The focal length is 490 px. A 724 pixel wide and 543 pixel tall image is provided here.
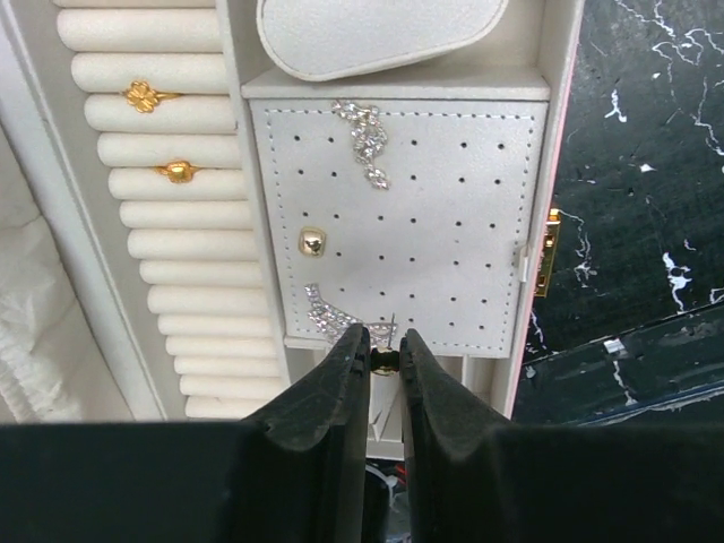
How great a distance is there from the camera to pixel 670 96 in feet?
0.690

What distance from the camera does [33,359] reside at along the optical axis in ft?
0.605

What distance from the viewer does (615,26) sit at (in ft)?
0.653

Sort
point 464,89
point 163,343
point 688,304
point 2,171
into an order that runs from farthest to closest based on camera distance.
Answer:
point 688,304
point 163,343
point 2,171
point 464,89

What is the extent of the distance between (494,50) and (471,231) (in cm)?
6.4

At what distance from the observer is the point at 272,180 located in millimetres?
179

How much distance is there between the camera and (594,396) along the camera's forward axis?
31.4cm

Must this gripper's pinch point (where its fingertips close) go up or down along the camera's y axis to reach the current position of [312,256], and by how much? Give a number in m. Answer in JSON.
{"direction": "up", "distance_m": 0.025}

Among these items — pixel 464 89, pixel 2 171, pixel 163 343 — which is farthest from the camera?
pixel 163 343

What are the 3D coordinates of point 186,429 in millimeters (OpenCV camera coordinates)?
(-12, 11, 34)

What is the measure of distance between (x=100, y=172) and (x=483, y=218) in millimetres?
145

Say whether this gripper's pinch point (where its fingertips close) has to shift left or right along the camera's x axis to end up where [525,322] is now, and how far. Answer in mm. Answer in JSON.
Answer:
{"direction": "right", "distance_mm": 57}

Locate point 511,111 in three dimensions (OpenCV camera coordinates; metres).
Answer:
(0.047, -0.050, 0.149)

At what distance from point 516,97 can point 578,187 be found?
0.363 feet

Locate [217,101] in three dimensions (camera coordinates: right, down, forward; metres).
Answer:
(-0.050, -0.059, 0.174)

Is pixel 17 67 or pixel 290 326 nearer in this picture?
pixel 17 67

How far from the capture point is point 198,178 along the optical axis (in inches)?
7.49

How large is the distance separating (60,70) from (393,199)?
0.395 ft

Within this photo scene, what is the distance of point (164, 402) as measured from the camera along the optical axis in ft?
0.801

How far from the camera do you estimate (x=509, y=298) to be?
184mm

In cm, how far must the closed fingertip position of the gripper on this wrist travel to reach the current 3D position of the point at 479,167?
6.4

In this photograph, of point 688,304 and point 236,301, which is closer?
point 236,301

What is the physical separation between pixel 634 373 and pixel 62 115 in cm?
32.5

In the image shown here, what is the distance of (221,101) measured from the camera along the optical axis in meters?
0.174

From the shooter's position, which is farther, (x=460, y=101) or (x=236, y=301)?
(x=236, y=301)

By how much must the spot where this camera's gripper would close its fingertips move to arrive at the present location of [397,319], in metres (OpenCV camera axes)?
(0.008, 0.001, 0.051)

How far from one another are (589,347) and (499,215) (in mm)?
169
